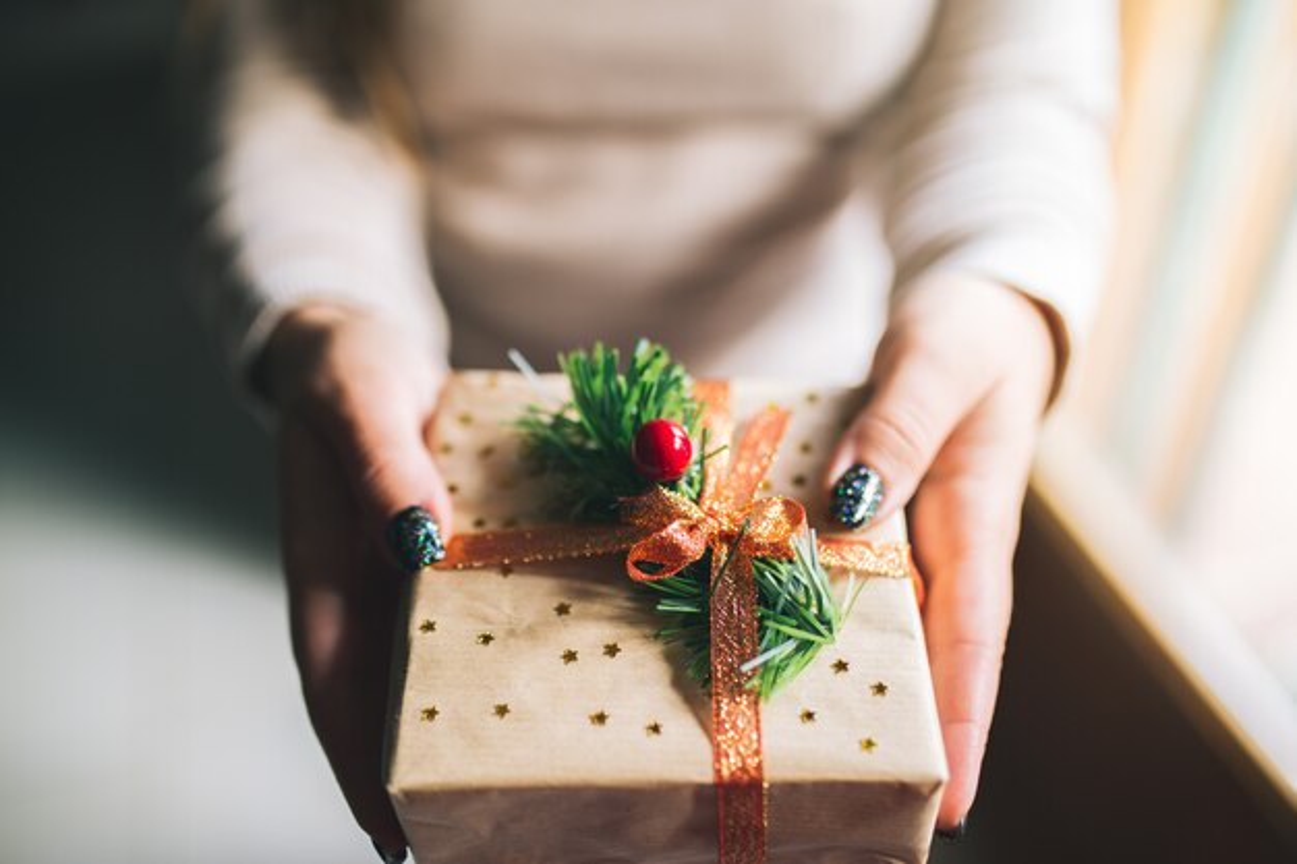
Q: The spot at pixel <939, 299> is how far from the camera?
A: 0.455m
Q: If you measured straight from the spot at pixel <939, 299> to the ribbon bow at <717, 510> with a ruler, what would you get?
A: 0.108m
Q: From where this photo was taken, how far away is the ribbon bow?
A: 0.398m
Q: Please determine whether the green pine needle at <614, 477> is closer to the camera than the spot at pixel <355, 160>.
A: Yes
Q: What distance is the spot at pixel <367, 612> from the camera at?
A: 0.444m
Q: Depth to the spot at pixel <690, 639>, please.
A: 0.382m
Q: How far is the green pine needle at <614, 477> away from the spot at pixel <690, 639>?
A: 0.052m
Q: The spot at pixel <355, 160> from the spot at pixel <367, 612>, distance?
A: 0.173m
